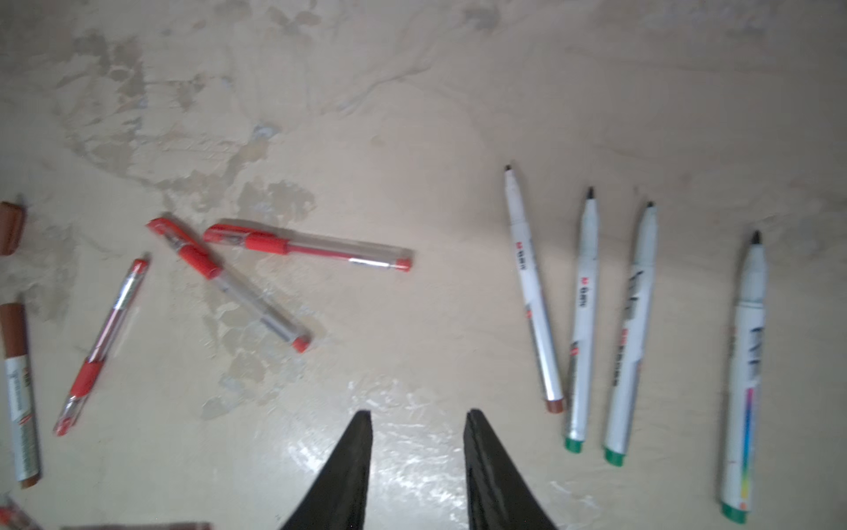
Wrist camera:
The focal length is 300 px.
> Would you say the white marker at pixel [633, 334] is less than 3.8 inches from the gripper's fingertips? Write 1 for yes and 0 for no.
0
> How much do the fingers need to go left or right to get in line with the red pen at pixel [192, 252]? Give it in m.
left by 0.16 metres
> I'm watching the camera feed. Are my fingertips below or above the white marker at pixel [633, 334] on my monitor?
below
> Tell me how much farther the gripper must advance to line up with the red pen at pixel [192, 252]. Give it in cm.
13 centimetres
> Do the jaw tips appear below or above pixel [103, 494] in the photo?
above
